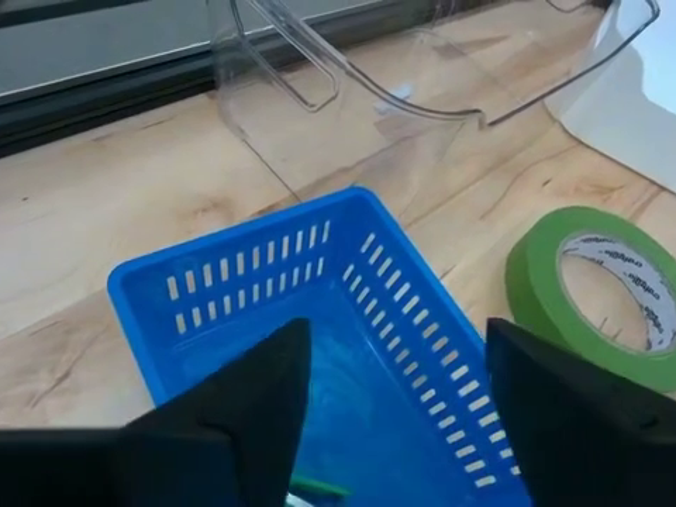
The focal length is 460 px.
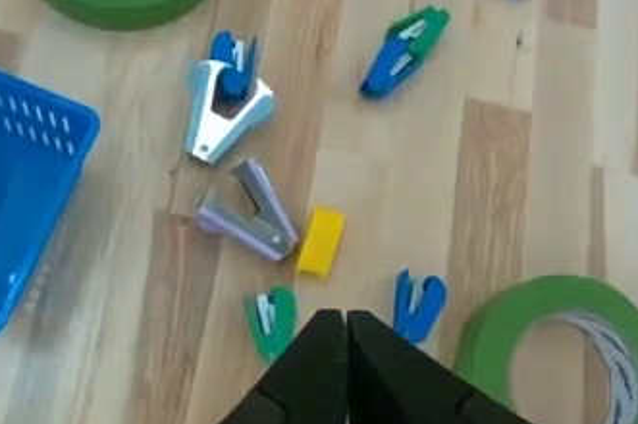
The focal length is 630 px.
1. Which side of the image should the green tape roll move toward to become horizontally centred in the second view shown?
Right
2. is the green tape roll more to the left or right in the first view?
Right
